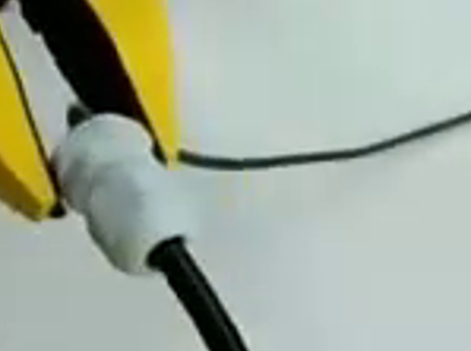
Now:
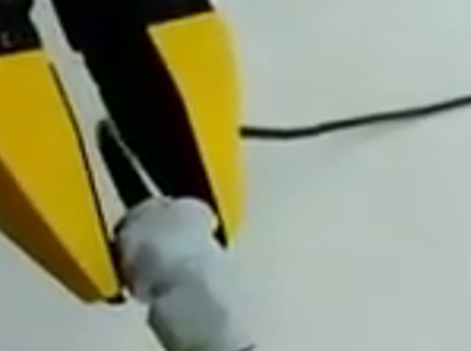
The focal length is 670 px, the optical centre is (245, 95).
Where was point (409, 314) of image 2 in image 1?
[442, 323]
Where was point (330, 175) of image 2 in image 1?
[349, 197]
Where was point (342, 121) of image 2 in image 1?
[359, 144]
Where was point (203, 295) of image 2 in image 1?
moved
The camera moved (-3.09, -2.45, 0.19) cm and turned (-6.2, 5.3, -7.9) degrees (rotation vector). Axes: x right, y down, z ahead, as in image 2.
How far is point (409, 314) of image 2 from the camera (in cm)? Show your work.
Same point in image 1: (442, 323)
Lens distortion: too large to triangulate
Depth by eye ≈ 33.6 cm
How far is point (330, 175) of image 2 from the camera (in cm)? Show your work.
Same point in image 1: (349, 197)
Lens distortion: small
Corrected for the turn = (349, 197) rotated by (6.2, -5.3, 7.9) degrees = (276, 132)
Parallax in x = 276 - 330 = -54 px
Pixels from centre = 276 - 245 = 31 px
Depth = (focal length · move right - pixels from centre · move ahead) / parallax = (670 · (-3.09) - 31 · 0.19) / (-54) = (-2070.3 - 5.89) / (-54) = -2076.19 / (-54) = 38.4 cm
